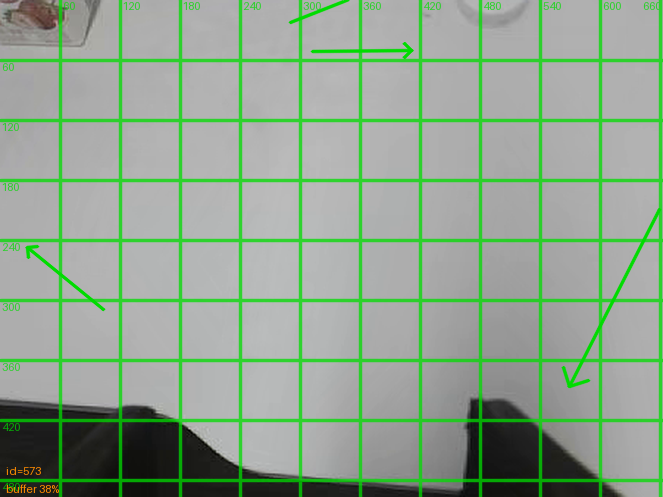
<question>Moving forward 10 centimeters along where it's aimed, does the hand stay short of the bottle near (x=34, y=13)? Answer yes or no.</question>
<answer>yes</answer>
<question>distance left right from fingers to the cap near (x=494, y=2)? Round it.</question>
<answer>About 11 centimeters right.</answer>
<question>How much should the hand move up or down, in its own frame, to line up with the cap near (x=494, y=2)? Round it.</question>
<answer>6 centimeters up in the tool frame.</answer>
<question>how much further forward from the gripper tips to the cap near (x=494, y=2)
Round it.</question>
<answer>The cap near (x=494, y=2) is 34 centimeters ahead.</answer>
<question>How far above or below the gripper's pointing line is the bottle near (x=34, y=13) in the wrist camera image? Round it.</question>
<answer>A correction of 5 centimeters up.</answer>
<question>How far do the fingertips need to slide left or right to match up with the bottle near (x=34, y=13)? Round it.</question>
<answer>15 centimeters left, roughly.</answer>
